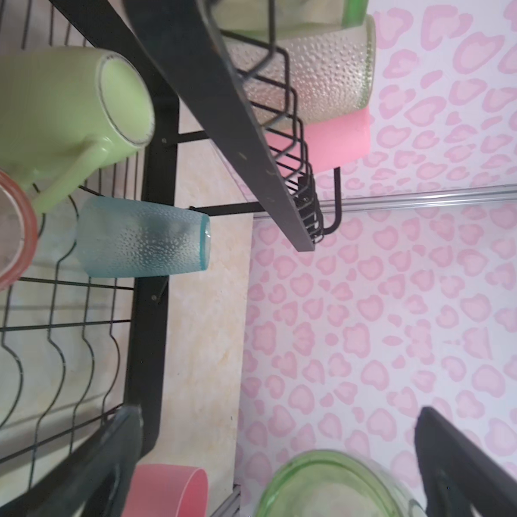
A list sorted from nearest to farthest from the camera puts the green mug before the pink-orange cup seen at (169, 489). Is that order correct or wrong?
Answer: Correct.
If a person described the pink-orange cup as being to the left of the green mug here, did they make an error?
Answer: Yes.
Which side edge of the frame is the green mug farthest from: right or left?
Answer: Right.
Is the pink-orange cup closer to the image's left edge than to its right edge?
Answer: Yes.
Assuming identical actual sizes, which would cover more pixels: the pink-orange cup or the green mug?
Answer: The green mug.
